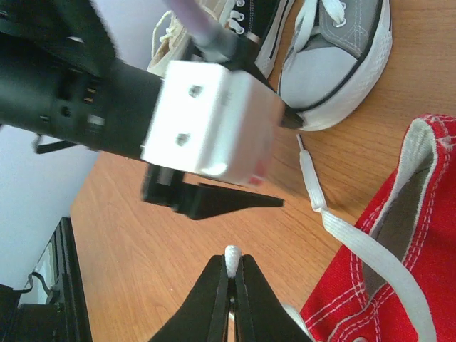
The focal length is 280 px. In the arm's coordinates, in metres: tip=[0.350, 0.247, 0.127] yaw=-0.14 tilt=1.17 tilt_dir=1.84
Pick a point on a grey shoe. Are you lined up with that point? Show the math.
Grey shoe: pixel (335, 64)
Going straight down, the gripper lands at: (317, 292)
Offset right in the image: about 0.033 m
Offset up in the image: about 0.151 m
Image right, in the arm's axes = (cos(yaw), sin(yaw)) = (cos(-0.14), sin(-0.14)) = (0.990, -0.140)
Image up, in the arm's axes = (-sin(yaw), cos(yaw)) = (0.140, 0.990)
Move = offset right * image right + offset up * image up = 0.033 * (0.990, -0.140) + 0.151 * (0.140, 0.990) = (0.054, 0.145) m
New position = tip + move = (0.350, 0.247) + (0.054, 0.145) = (0.404, 0.392) m
Distance to move = sqrt(0.054^2 + 0.145^2) = 0.155 m
Lined up (within 0.02 m)? 0.155 >= 0.02, so no
